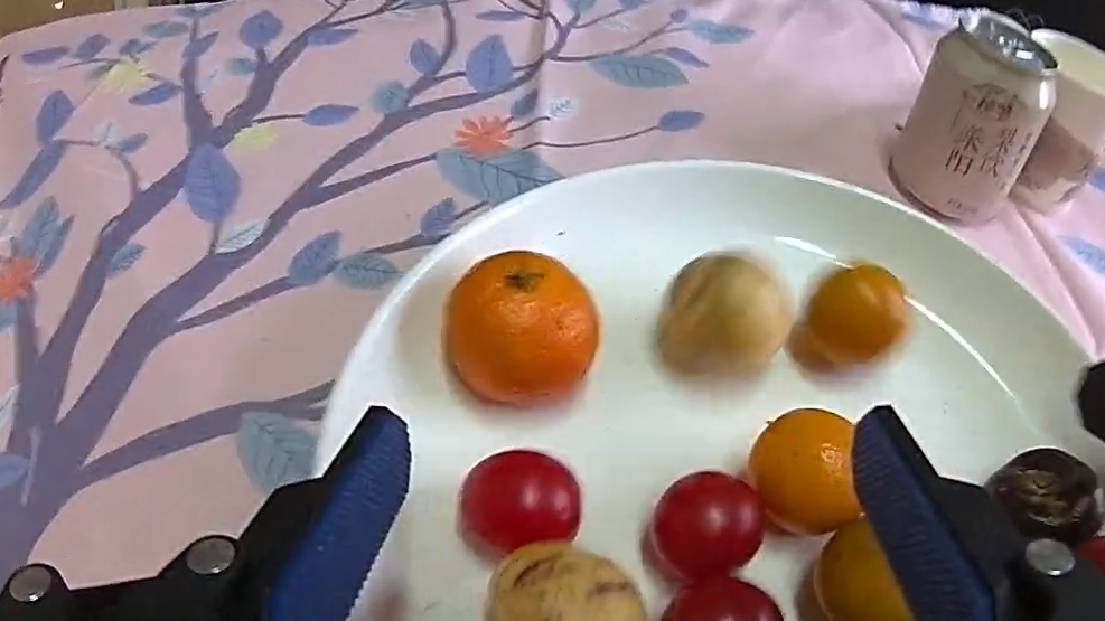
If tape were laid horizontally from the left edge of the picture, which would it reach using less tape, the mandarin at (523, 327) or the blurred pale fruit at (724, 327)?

the mandarin

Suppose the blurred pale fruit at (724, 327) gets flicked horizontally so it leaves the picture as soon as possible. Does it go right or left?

right

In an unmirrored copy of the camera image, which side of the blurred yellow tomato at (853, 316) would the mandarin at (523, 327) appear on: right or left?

left

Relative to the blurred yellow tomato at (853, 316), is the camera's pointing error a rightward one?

no

